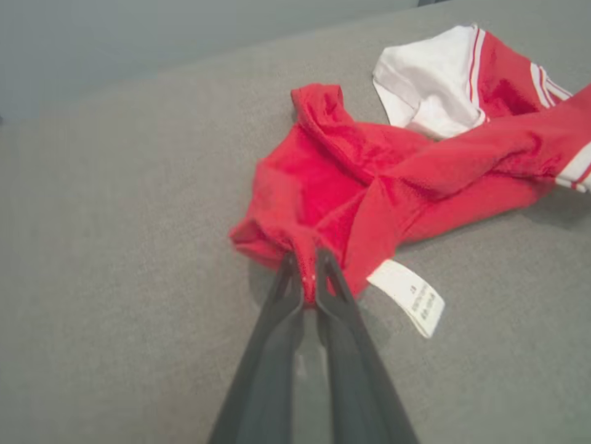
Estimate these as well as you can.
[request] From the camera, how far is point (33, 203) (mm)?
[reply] about 264 millimetres
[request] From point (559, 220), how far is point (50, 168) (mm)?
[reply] about 441 millimetres
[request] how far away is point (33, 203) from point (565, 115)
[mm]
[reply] about 435 millimetres
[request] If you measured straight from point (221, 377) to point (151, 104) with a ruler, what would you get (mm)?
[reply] about 264 millimetres
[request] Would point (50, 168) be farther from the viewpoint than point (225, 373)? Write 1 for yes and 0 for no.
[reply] 1
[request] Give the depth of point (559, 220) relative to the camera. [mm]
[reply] about 235 millimetres
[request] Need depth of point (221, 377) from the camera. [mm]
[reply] about 199 millimetres
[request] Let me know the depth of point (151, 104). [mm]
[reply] about 312 millimetres
